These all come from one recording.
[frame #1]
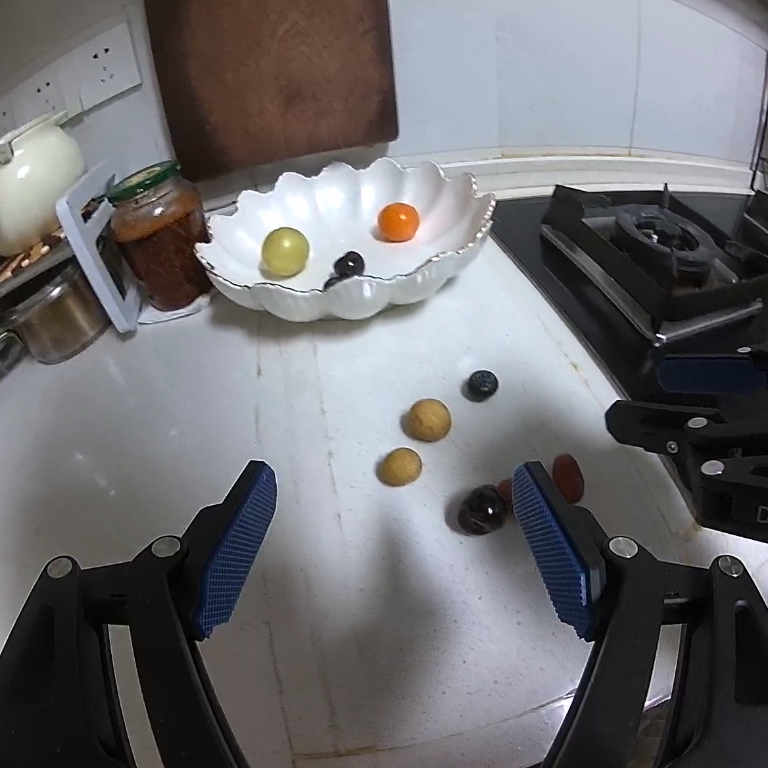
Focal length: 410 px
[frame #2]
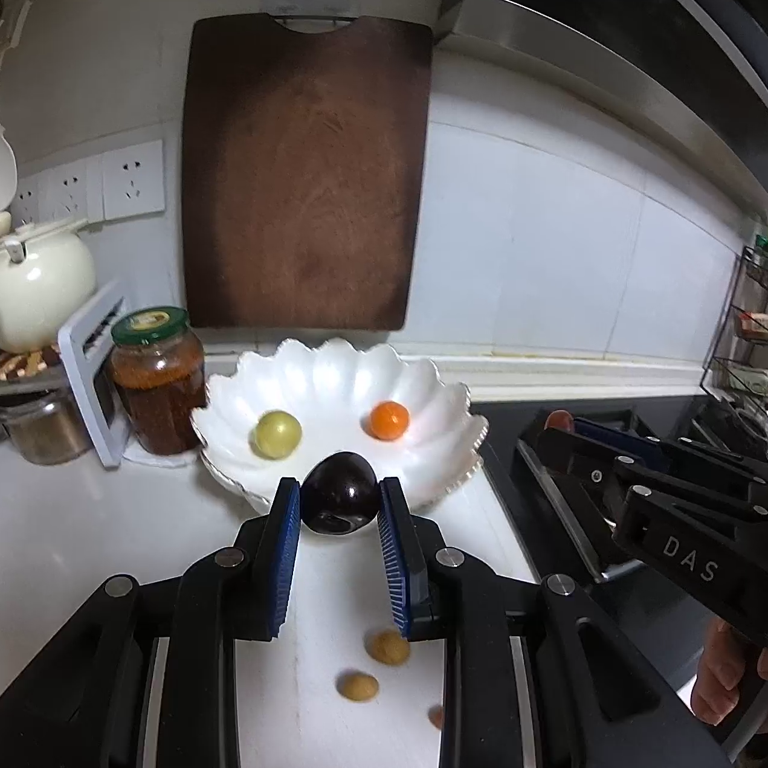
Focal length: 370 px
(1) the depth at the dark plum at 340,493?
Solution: roughly 10.9 cm
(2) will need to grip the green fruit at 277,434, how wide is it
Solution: roughly 4.5 cm
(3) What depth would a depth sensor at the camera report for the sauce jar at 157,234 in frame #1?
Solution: roughly 31.8 cm
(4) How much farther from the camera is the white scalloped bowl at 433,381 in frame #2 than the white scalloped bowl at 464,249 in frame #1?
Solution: 12.9 cm
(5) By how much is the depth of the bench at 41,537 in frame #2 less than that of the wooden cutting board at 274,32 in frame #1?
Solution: 5.5 cm
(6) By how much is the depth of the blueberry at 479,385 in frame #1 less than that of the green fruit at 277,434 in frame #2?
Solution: 8.0 cm
